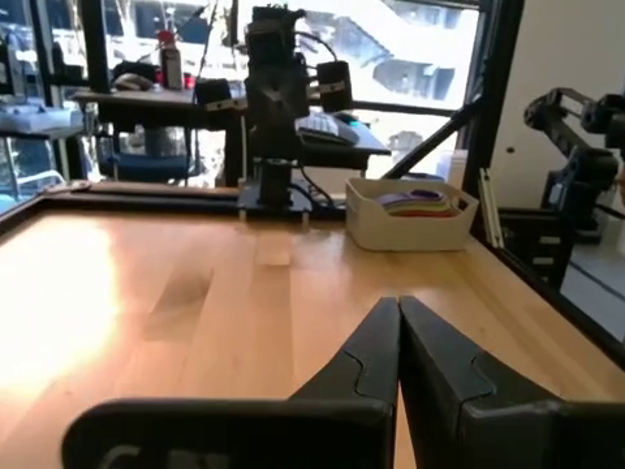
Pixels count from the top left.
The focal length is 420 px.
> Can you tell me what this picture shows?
A robot's black gripper reaches over a mostly bare wooden table, with a light-colored bin and other robotic equipment near bright windows at the back.
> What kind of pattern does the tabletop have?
It has a wood grain pattern made of joined planks in slightly different shades.
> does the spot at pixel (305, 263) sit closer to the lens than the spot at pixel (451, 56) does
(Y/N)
Y
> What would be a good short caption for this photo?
Robot workspace by a sunny window
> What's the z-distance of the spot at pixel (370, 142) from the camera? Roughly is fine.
Maybe 1184 mm.
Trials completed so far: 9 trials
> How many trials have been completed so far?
9 trials
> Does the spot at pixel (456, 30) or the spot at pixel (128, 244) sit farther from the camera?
Looks like the spot at pixel (456, 30).
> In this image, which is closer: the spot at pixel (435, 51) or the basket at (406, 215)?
The basket at (406, 215), it seems.
